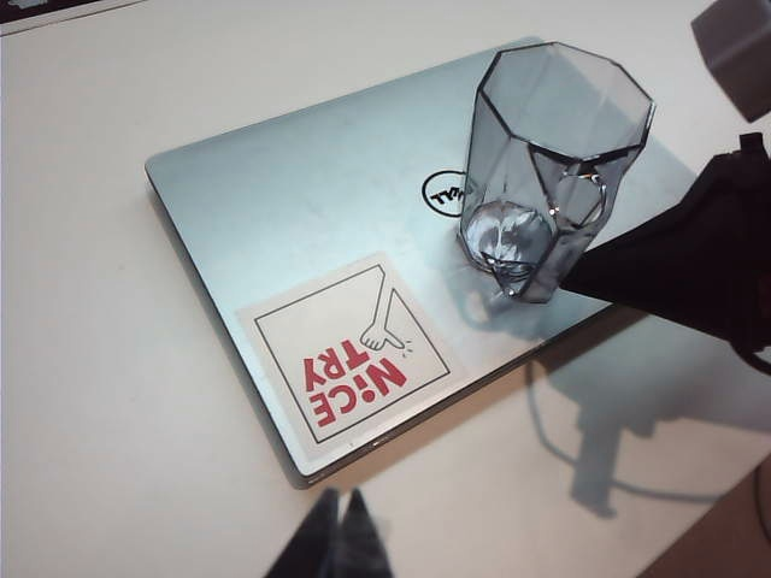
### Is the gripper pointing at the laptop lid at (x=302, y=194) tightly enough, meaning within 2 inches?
No

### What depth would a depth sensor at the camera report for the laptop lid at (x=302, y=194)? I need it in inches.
13.4

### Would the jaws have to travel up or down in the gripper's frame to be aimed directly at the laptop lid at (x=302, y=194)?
down

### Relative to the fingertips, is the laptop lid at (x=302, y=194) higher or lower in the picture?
Higher

